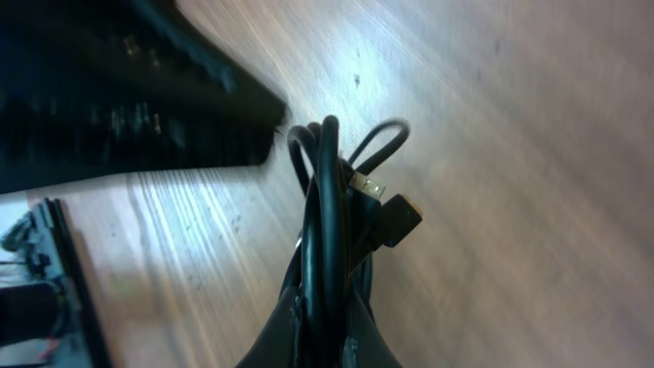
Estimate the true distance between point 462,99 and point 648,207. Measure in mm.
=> 161 mm.
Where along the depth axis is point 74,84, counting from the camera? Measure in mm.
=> 55 mm.
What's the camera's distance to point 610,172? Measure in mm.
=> 259 mm.
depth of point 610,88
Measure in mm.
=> 268 mm.
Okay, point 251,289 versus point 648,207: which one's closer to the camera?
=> Point 648,207.
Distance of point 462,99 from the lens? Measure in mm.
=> 305 mm.
